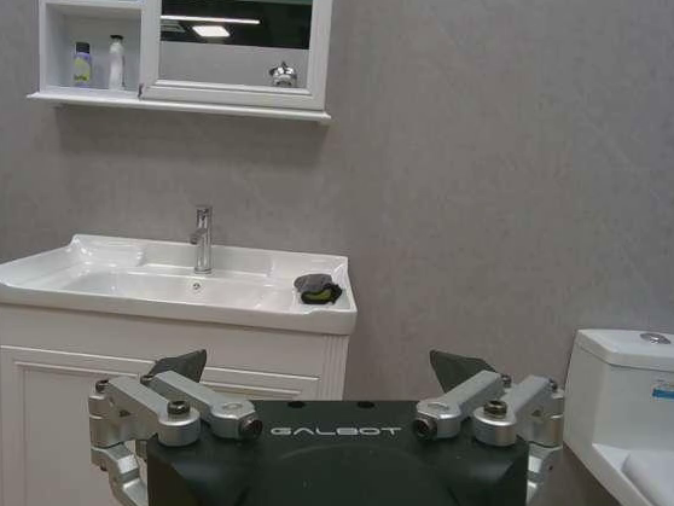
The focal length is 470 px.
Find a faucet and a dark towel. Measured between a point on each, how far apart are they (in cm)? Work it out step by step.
Faucet: at (201, 238), depth ~ 127.1 cm
Dark towel: at (317, 289), depth ~ 106.4 cm
Gap in the image plane ~ 32.5 cm
Depth gap = 127.1 - 106.4 = 20.7 cm
Straight-line distance = sqrt(gap in the image plane**2 + depth gap**2) = sqrt(32.5**2 + 20.7**2) = 38.5 cm
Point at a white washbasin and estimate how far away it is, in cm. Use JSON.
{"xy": [99, 274], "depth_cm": 121.7}
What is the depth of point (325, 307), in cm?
105.5
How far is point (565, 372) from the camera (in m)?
1.328
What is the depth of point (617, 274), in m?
1.284
